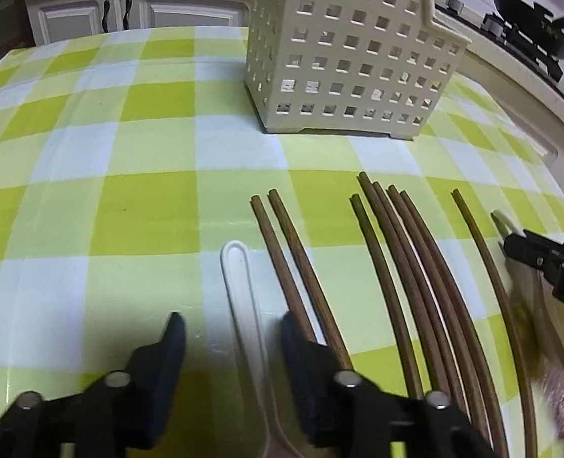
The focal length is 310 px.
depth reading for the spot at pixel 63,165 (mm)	163
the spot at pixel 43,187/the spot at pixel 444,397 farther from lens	spot at pixel 43,187
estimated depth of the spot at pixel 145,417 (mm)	61
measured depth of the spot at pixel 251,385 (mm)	117
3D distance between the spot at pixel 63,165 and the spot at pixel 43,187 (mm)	22
